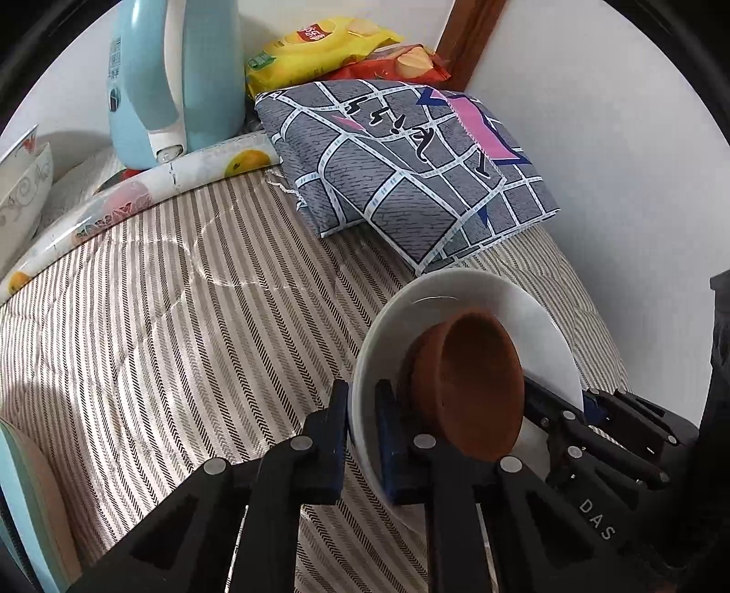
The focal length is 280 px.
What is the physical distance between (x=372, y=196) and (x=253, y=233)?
0.086 m

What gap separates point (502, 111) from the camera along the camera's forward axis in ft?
1.074

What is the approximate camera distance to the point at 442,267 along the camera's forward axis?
0.637 ft

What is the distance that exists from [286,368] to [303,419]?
1.12 inches

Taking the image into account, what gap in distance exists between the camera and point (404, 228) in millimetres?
142

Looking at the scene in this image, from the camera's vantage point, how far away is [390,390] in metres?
0.102

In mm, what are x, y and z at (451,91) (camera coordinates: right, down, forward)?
(112, -276, 246)

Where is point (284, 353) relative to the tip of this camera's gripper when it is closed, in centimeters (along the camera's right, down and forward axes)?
(-4.1, -1.5, 1.7)

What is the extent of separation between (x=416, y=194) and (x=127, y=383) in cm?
19.6

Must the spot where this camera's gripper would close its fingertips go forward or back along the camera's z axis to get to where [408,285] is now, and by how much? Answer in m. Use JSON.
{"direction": "back", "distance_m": 0.021}

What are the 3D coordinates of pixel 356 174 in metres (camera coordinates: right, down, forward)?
(-0.002, -0.080, 0.144)

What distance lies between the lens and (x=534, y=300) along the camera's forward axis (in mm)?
125

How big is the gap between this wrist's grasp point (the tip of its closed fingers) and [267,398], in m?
0.048

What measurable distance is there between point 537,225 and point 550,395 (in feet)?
0.806

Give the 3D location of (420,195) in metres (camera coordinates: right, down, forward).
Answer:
(0.032, -0.066, 0.138)

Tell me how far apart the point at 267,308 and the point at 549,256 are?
281 millimetres

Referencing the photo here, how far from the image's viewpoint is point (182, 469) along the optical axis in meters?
0.108

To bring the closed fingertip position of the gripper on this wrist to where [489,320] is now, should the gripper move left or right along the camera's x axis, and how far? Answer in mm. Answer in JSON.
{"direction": "right", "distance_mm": 59}

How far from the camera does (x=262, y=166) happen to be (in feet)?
0.648

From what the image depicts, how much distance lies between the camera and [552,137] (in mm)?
280

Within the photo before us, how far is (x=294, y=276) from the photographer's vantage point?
0.555ft

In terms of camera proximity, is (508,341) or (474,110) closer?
(508,341)

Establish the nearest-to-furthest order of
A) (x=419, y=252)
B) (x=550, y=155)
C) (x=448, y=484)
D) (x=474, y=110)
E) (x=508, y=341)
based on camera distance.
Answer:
(x=448, y=484), (x=508, y=341), (x=419, y=252), (x=474, y=110), (x=550, y=155)

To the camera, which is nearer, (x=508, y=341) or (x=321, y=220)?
(x=508, y=341)

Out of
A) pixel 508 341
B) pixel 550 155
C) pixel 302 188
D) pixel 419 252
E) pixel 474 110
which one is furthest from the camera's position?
pixel 550 155

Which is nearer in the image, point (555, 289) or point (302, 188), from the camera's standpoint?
point (302, 188)

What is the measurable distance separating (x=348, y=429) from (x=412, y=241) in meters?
0.100
